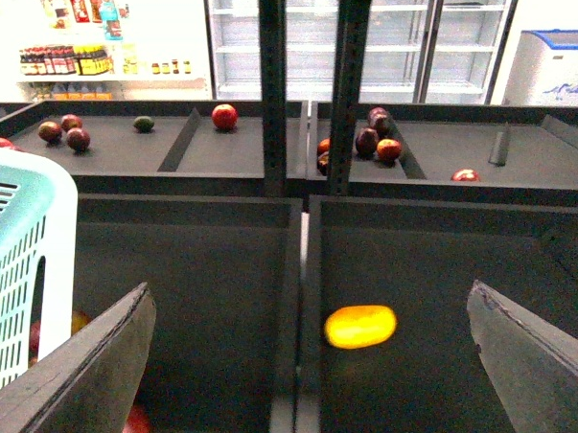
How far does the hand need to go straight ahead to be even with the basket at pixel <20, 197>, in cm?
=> 22.8
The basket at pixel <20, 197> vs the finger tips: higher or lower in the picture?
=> higher
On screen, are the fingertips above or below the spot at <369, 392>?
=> above
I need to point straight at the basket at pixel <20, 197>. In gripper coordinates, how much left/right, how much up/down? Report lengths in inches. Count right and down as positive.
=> [-9.4, 3.8]
